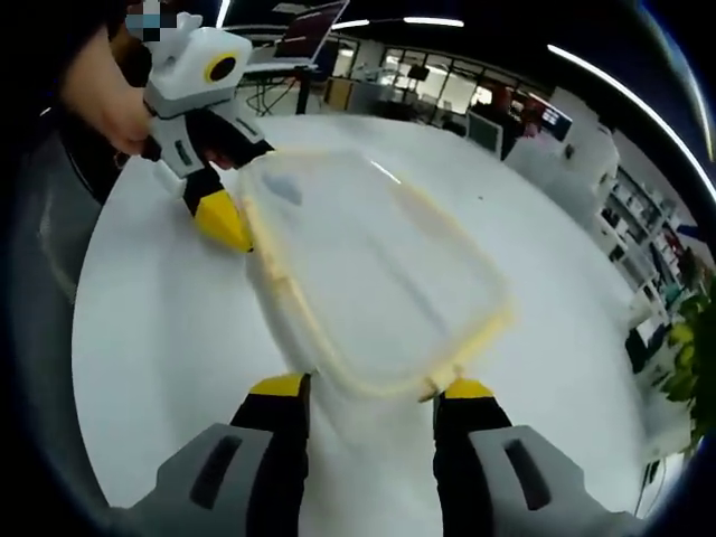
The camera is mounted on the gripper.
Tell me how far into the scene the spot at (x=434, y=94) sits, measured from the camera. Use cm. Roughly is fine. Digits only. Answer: 421
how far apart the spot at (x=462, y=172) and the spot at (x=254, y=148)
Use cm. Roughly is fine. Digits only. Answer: 44
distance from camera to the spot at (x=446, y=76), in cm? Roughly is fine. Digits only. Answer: 381
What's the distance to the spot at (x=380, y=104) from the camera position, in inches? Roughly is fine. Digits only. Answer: 171
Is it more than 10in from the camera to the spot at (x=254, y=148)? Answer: Nope.
